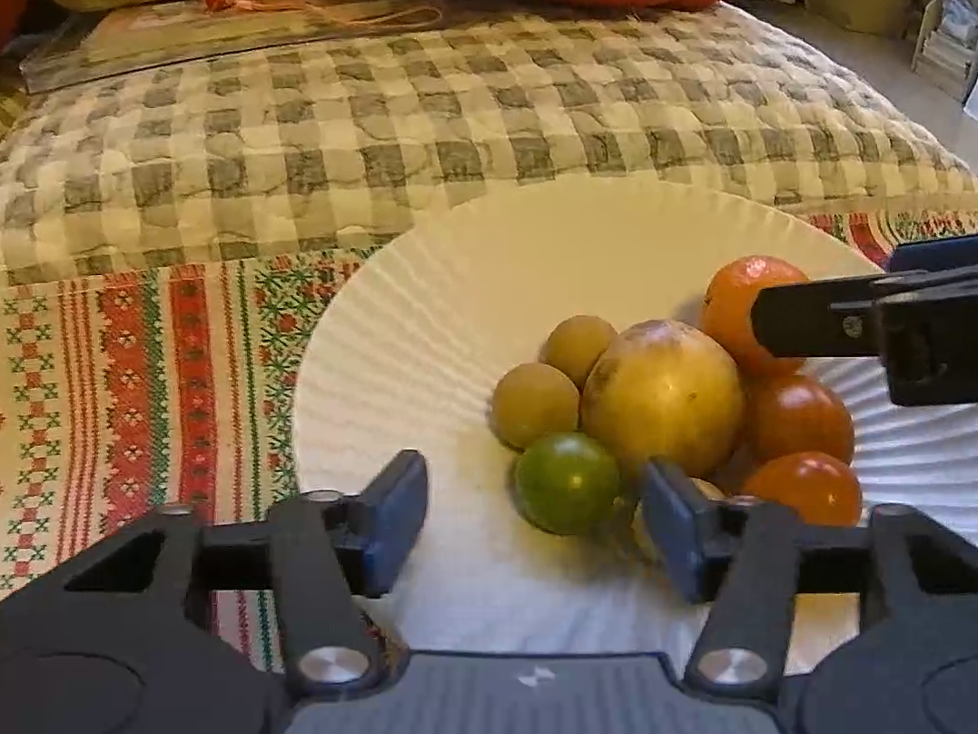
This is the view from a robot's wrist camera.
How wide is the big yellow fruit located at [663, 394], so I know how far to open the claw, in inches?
Just about 1.8 in.

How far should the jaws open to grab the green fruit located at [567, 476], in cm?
roughly 2.9 cm

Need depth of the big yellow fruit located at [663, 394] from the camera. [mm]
It's about 184 mm away.

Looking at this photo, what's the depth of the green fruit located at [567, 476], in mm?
178 mm or so.

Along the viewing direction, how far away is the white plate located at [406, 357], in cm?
It's 21.0 cm away.

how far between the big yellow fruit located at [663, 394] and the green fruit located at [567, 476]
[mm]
roughly 35 mm

